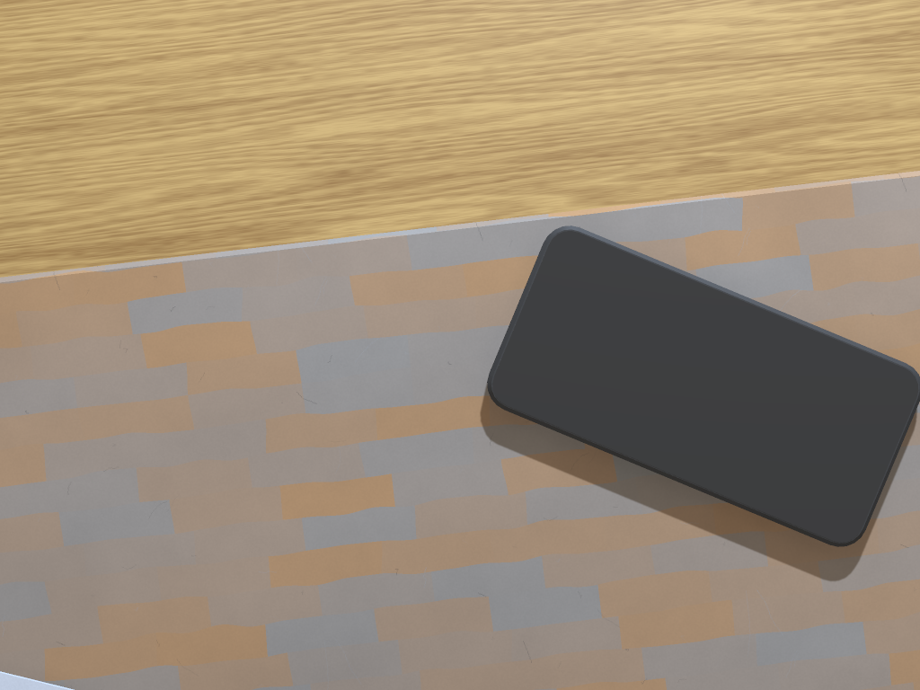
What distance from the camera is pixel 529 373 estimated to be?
754mm

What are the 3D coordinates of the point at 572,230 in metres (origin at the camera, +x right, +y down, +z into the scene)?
(0.042, -0.043, 0.753)

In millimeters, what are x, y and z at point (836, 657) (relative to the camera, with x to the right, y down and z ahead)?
(144, 119, 764)

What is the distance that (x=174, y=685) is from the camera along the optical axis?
2.509ft

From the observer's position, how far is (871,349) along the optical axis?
756 mm

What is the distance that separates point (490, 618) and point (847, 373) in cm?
16.4

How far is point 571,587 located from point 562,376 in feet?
0.266

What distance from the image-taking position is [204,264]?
2.499ft

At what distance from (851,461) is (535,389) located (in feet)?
0.400

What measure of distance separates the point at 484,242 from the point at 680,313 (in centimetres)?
7.9

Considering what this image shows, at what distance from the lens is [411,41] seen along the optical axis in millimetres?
1570

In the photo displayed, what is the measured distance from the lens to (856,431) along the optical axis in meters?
0.755

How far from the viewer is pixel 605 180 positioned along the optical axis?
157.2 cm

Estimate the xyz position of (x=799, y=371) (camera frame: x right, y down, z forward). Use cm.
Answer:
(12.8, 1.0, 75.4)

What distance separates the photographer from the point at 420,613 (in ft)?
2.507

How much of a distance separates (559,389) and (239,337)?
4.84 inches

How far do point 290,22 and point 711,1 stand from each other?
33.0cm

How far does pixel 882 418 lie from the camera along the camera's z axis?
29.70 inches
